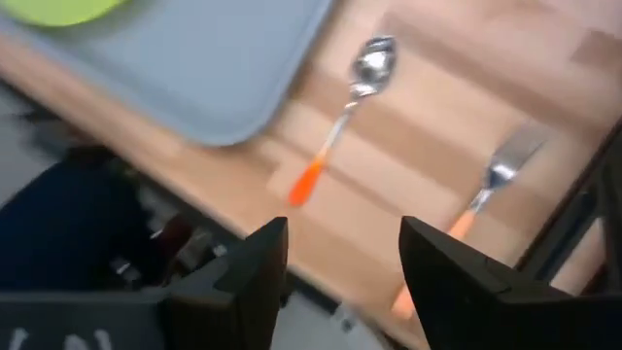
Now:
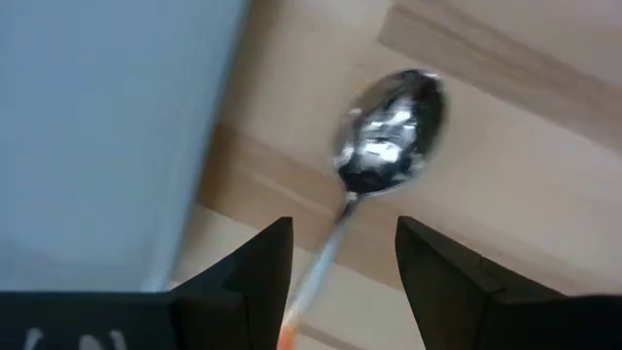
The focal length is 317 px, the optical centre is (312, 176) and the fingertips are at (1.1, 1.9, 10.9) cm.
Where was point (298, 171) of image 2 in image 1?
[334, 86]
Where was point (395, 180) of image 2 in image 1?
[375, 91]
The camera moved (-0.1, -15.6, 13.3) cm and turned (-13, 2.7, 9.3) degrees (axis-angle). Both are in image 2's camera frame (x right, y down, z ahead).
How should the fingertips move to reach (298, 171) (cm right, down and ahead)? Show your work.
Match in image 1: (334, 86)
Lens distortion: small
With the camera's turn undone = (334, 86) rotated by (13, -2.7, -9.3) degrees = (298, 0)
Parallax in y = 0 - 171 = -171 px
Pixels from centre = 0 - 176 = -176 px
Depth = (focal length * move down - pixels from centre * move ahead) / parallax = (317 * (-15.6) - (-176) * 13.3) / (-171) = (-4945.2 - (-2340.8)) / (-171) = -2604.4 / (-171) = 15.2 cm
Right of the camera = (x - centre x) * depth / focal length = (298 - 312) * 15.2 / 317 = -0.7 cm
Down from the camera = (y - centre y) * depth / focal length = (171 - 176) * 15.2 / 317 = -0.2 cm
Offset = (right, down, depth) - fingertips = (-0.7, -0.2, 15.2) - (1.1, 1.9, 10.9) = (-1.8, -2.1, 4.3) cm
If I closed now, would that point be between the fingertips? no
